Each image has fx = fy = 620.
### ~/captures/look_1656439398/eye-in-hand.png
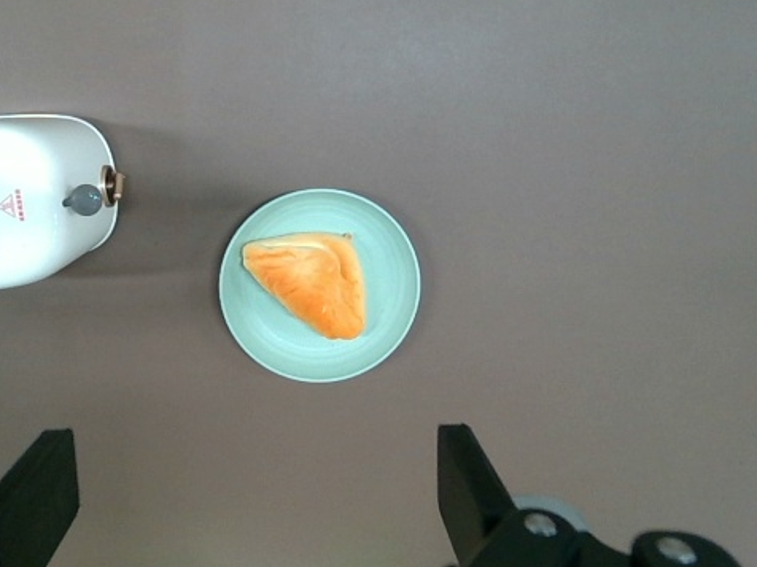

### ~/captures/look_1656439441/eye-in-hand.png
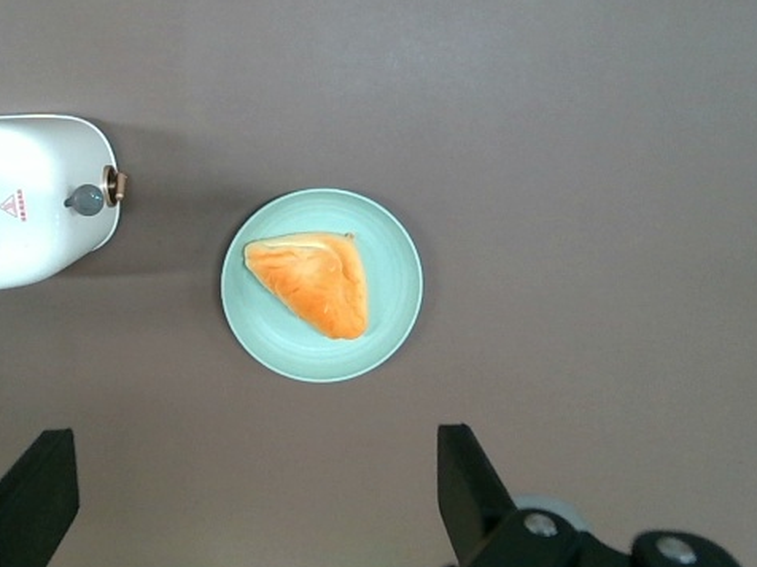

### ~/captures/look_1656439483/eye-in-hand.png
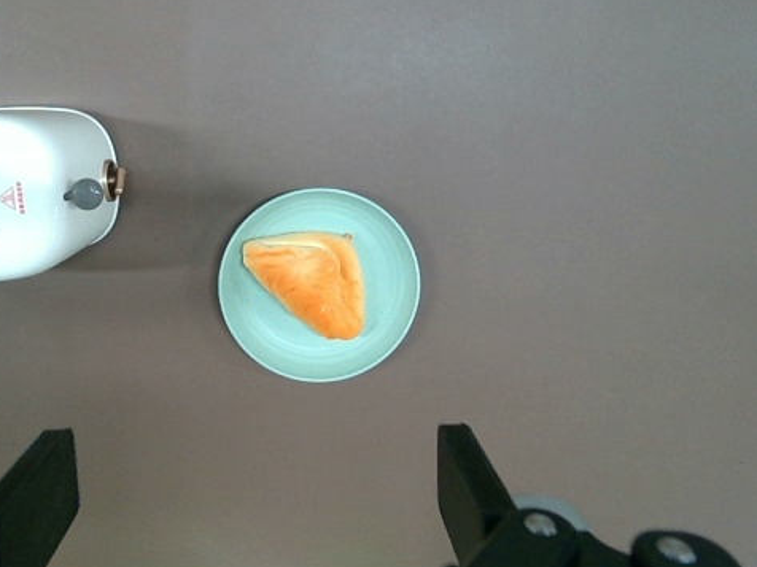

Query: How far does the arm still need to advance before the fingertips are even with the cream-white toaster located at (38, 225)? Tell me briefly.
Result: Around 302 millimeters to go.
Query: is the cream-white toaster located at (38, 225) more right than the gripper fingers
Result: no
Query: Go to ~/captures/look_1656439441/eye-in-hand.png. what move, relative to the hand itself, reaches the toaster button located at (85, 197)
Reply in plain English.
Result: 156 millimeters to the left, 23 millimeters up and 316 millimeters forward in the gripper frame.
